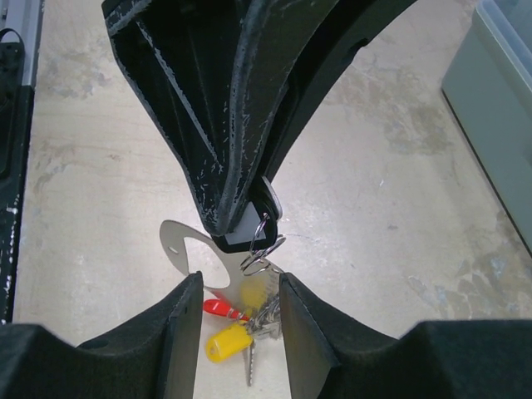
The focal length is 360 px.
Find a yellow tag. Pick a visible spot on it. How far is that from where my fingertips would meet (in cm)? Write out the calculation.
Where the fingertips would meet: at (241, 268), depth: about 14.8 cm
Yellow tag: at (230, 341), depth: about 29.6 cm
Forward = object depth - fingertip depth = 29.6 - 14.8 = 14.8 cm
Right of the fingertips: about -1.1 cm
Down from the fingertips: about 8.6 cm
Total distance = sqrt(forward^2 + right^2 + down^2) = sqrt(14.8^2 + (-1.1)^2 + 8.6^2) = 17.2 cm
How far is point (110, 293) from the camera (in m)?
0.33
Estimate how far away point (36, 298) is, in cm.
32.3
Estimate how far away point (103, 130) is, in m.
0.41
